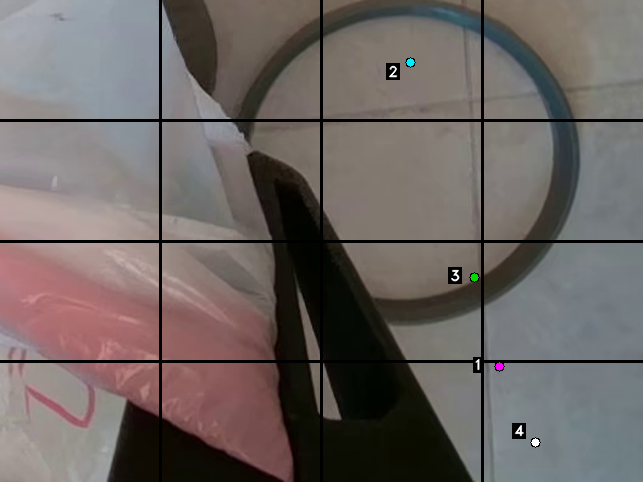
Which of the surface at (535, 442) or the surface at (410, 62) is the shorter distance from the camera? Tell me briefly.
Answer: The surface at (410, 62) is nearer the lens.
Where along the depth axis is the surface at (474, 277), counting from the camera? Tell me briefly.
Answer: Roughly 0.661 metres from the viewpoint.
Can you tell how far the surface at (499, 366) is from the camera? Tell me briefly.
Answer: Roughly 0.685 metres from the viewpoint.
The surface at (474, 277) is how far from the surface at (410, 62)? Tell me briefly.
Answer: It's about 0.181 metres.
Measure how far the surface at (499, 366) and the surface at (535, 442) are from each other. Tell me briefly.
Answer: It's about 0.078 metres.
